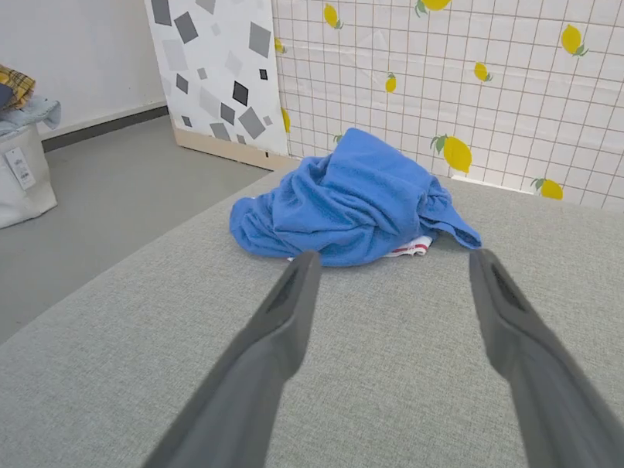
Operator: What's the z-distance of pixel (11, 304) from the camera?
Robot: 37.0 in.
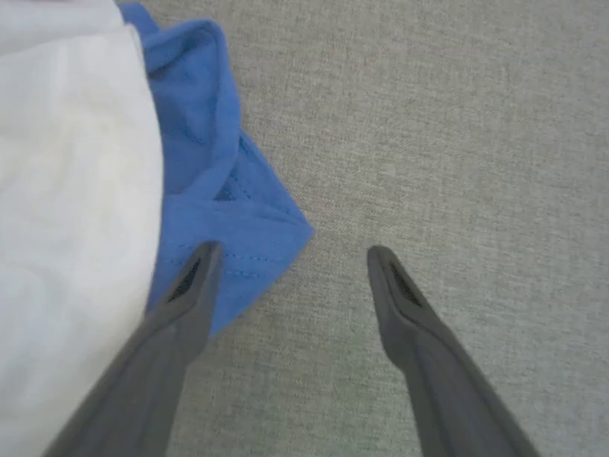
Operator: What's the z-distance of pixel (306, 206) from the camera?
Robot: 5.2 in.
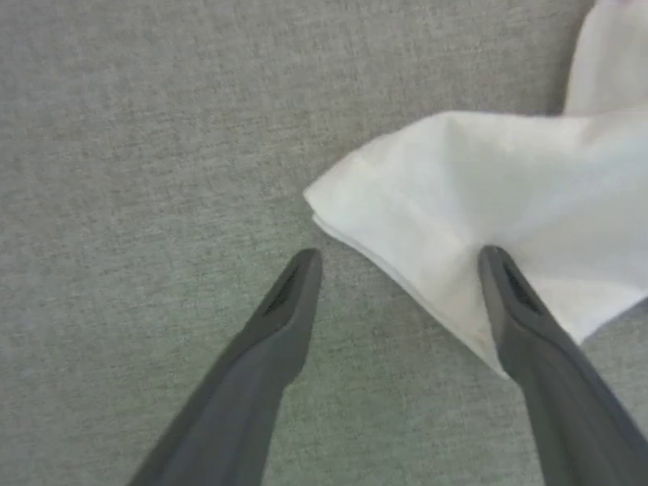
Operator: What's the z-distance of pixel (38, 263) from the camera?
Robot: 4.8 in.
